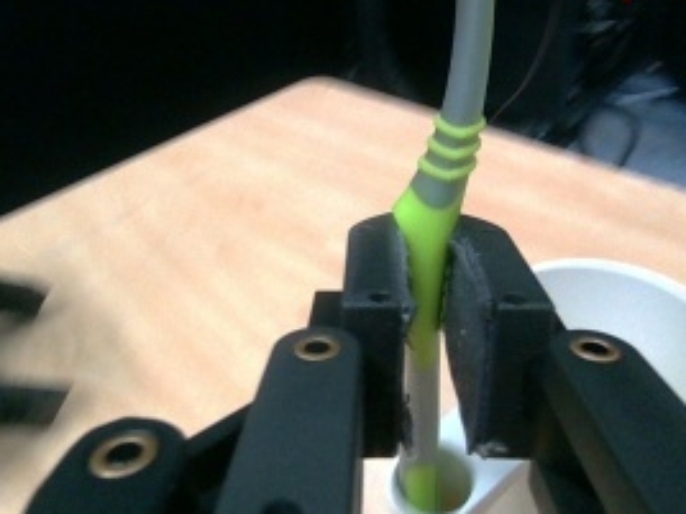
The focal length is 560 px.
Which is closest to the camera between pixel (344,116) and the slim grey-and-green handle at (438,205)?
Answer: the slim grey-and-green handle at (438,205)
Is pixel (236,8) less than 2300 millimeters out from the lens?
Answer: yes
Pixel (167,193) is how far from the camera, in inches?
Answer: approx. 17.9 inches
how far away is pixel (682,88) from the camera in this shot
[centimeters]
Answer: approx. 153.1 centimeters
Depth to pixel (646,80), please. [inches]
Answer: approx. 73.6 inches
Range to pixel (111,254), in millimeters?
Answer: approx. 397 millimeters
